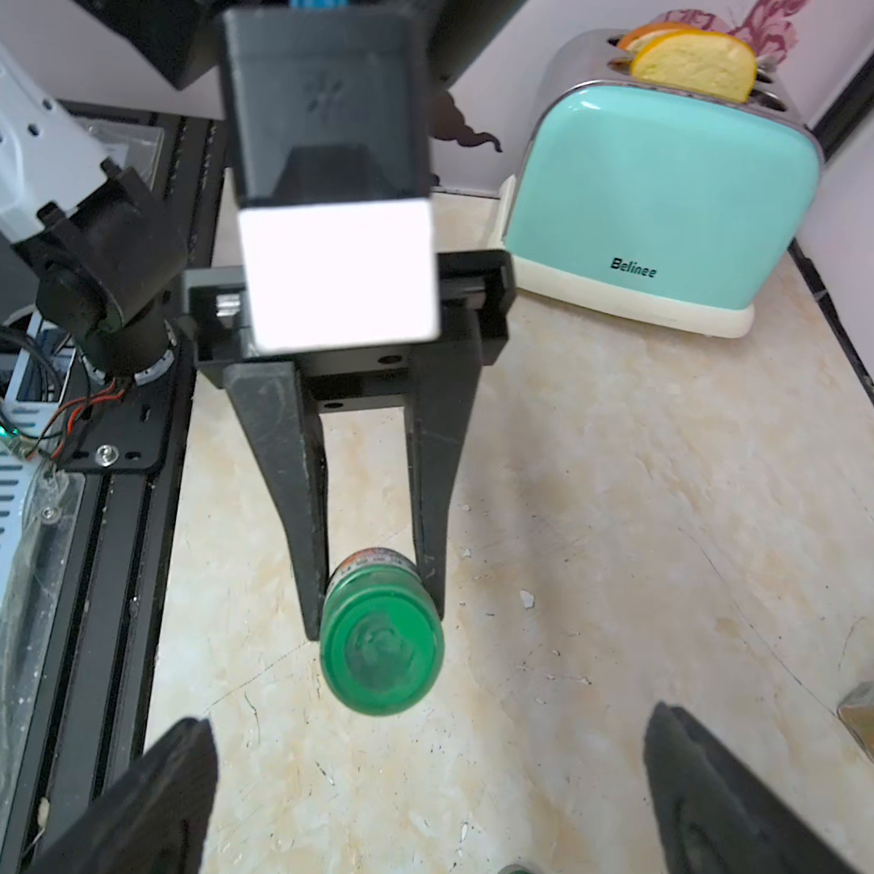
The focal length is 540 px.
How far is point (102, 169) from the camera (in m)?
0.33
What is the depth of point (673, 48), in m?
0.45
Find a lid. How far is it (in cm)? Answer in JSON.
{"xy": [379, 638], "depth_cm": 14.3}
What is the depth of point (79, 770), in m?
0.32
